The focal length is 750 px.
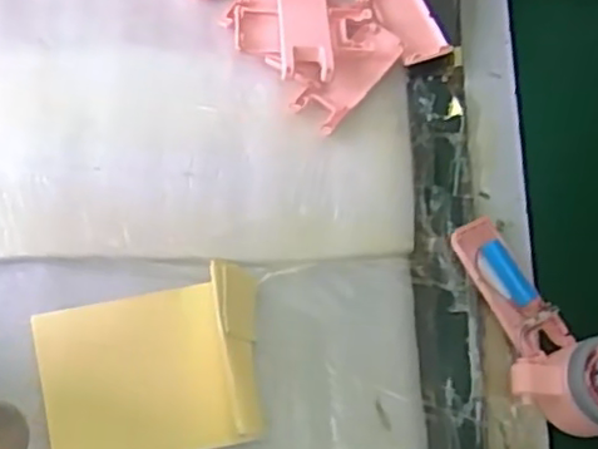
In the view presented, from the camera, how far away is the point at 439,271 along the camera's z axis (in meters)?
0.551

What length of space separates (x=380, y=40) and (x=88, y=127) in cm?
23.5

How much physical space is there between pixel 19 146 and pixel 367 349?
28.8 cm

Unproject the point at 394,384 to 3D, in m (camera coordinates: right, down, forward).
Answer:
(0.063, 0.108, 0.515)

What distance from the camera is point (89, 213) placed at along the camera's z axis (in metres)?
0.519

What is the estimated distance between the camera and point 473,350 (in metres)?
0.534

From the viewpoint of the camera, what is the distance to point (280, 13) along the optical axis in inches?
22.82

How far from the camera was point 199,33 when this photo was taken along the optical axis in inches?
23.49

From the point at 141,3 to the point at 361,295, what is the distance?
11.58 inches

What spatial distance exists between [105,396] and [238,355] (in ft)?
0.298

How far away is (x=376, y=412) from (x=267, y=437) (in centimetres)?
7.5

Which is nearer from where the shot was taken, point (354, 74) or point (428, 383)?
point (428, 383)

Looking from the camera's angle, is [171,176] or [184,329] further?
[171,176]

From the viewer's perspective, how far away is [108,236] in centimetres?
51.8

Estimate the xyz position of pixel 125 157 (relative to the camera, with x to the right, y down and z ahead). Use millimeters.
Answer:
(-126, -49, 538)

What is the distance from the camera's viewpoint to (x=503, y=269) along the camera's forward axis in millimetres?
543

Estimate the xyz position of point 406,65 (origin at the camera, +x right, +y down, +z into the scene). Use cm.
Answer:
(8.2, -12.3, 60.1)

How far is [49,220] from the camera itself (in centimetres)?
51.3

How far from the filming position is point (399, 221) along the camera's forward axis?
1.824 feet

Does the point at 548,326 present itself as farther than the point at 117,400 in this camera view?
Yes

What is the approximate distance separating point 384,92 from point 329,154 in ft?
0.234
